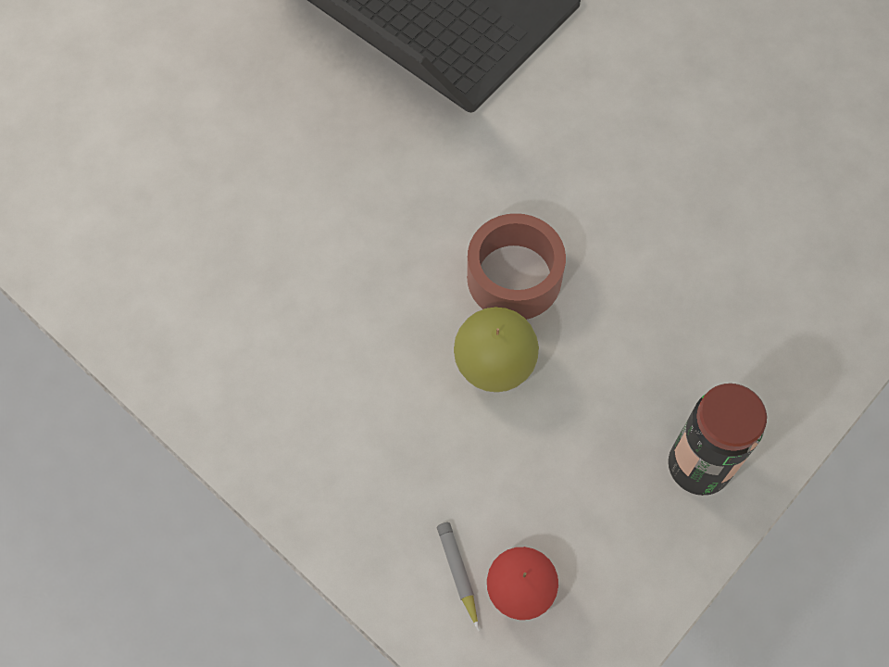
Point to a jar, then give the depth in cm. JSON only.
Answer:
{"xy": [717, 438], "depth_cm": 95.5}

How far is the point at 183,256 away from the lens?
3.933 feet

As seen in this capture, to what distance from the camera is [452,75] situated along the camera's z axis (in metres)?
1.275

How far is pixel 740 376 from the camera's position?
1137mm

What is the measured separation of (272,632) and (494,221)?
3.093 feet

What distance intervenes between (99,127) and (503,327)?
0.531 metres

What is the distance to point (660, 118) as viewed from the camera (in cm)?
126.4

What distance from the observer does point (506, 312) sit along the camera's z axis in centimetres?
109.3

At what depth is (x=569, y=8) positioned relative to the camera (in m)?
1.313

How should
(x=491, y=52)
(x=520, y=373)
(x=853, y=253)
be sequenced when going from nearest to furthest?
(x=520, y=373), (x=853, y=253), (x=491, y=52)

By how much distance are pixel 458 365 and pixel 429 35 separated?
425 millimetres

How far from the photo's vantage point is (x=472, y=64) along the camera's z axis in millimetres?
1282

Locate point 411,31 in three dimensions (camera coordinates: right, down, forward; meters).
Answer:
(-0.038, -0.347, 1.300)

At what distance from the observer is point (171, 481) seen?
1.916 m

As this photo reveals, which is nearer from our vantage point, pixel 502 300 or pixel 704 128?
pixel 502 300

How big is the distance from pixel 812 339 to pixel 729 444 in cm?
25.7

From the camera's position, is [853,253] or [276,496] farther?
[853,253]

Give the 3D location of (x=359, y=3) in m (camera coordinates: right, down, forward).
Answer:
(-0.099, -0.386, 1.319)
